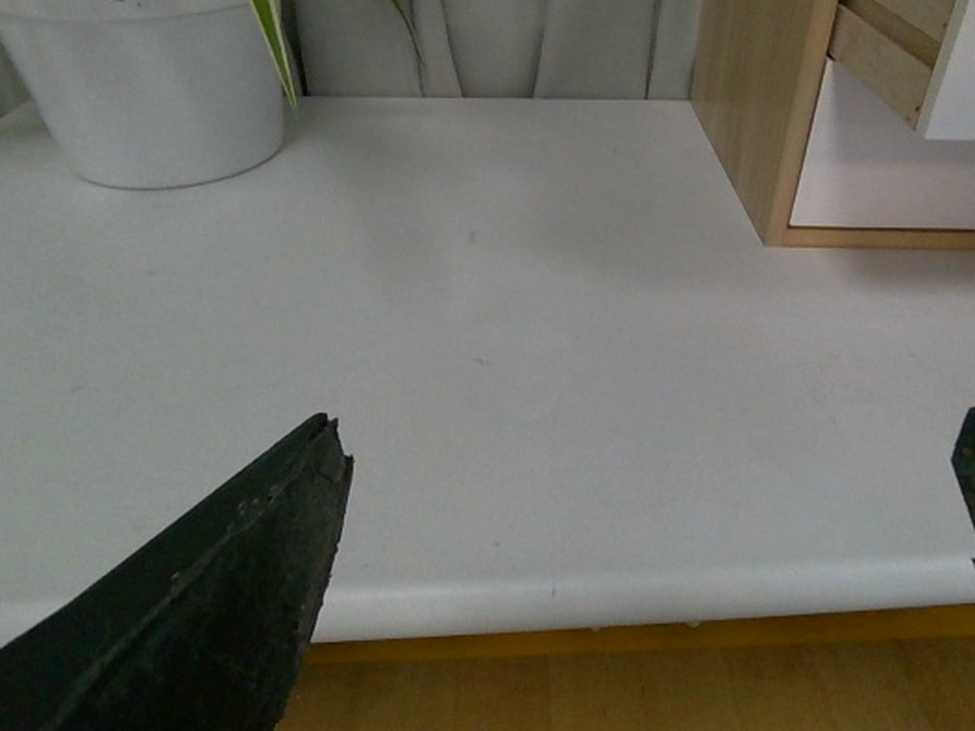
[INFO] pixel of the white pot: x=152, y=56
